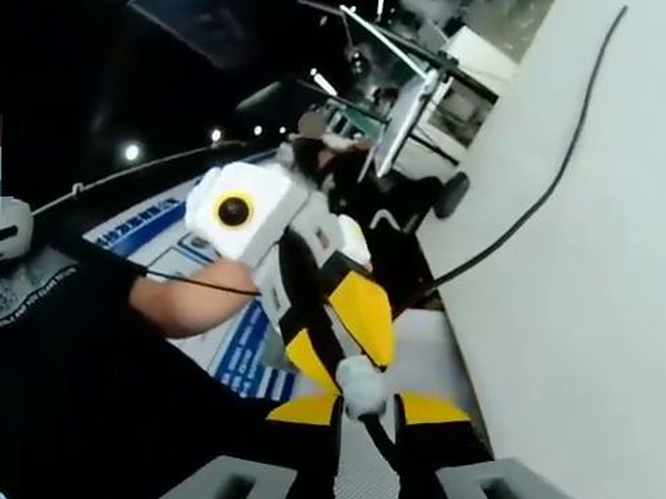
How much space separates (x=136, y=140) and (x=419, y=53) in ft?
8.38

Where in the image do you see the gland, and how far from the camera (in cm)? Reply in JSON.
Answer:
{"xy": [364, 387], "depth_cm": 10.9}

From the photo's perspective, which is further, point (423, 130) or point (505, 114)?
point (423, 130)

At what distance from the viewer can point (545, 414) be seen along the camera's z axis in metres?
0.14

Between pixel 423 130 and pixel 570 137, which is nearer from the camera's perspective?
pixel 570 137

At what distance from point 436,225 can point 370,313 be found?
0.45 metres

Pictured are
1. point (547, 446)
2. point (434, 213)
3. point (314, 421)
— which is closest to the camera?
point (314, 421)

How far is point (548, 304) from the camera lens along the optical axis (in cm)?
20.0

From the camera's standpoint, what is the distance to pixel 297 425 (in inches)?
3.04

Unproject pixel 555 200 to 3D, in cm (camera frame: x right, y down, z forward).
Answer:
(24.0, -5.6, 24.0)

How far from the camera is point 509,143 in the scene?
0.38 metres

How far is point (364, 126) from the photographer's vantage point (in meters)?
1.43

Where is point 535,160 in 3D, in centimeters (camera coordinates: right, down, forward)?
(26.6, -12.1, 30.0)

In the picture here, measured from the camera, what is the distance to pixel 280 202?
0.18m

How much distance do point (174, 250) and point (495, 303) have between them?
1.93 metres

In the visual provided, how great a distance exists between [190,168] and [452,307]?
285.0cm

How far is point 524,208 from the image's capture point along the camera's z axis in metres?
0.29

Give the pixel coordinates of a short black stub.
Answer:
(387, 441)

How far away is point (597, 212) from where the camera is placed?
17.5 centimetres
